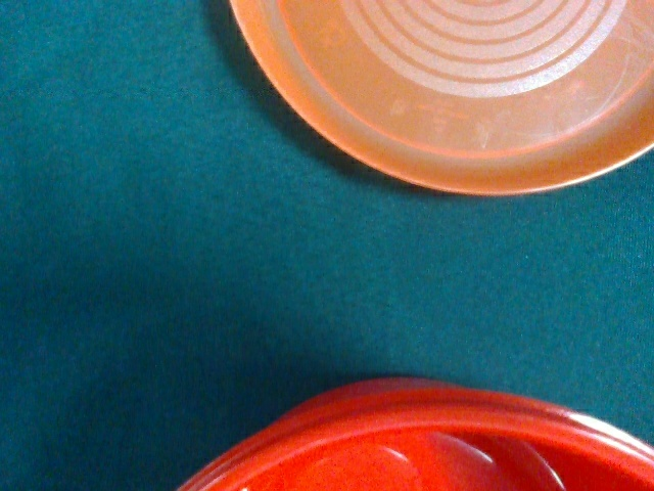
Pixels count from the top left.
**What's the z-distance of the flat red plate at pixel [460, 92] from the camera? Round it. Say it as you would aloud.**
twenty-three centimetres

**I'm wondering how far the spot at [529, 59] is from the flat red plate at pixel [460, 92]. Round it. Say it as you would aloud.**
three centimetres

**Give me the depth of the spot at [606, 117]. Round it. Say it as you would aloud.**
twenty-two centimetres

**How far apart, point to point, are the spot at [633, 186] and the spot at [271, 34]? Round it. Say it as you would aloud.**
fourteen centimetres

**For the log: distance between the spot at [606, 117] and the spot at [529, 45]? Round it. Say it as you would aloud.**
four centimetres

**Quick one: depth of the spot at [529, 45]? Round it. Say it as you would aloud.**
twenty-two centimetres

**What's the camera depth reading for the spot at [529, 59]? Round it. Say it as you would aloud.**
twenty-two centimetres

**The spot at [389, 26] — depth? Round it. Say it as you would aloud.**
twenty-two centimetres

